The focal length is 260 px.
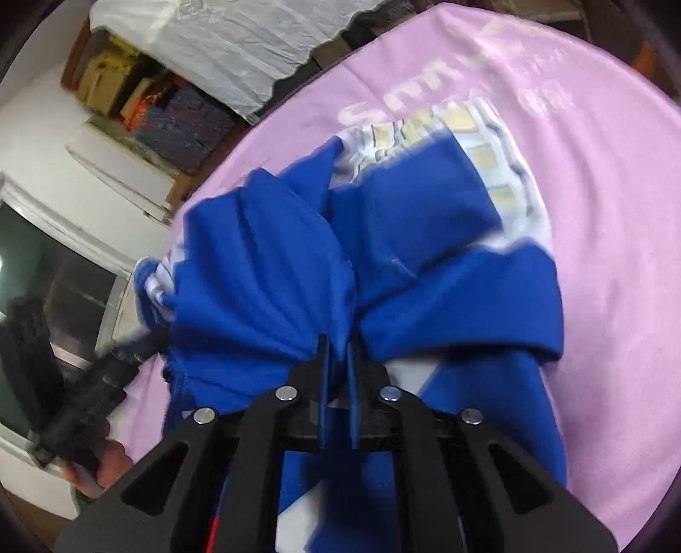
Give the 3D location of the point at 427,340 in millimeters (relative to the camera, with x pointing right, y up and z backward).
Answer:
(32, -21, -88)

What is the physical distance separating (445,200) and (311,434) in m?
0.093

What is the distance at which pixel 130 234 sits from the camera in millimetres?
1065

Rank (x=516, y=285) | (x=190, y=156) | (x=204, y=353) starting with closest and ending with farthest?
(x=516, y=285) < (x=204, y=353) < (x=190, y=156)

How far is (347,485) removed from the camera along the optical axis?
0.079 meters

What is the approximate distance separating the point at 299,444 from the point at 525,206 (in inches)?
4.59

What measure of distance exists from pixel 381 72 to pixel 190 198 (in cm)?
56.0

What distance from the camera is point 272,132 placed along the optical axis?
1.262ft

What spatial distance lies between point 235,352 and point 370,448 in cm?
9.0

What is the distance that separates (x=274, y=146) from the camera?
0.328 metres

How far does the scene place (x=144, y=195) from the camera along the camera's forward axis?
111.4cm

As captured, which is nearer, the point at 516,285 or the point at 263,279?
the point at 516,285

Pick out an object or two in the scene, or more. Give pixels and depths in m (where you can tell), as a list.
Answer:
- crumpled blue jacket (264, 264): 0.132 m
- lilac printed cloth (616, 255)

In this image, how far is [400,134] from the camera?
5.72 inches

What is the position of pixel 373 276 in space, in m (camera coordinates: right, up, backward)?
(0.015, 0.002, -0.109)

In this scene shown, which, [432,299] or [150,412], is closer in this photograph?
[432,299]

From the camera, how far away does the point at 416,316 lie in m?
0.096

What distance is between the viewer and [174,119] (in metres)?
1.043
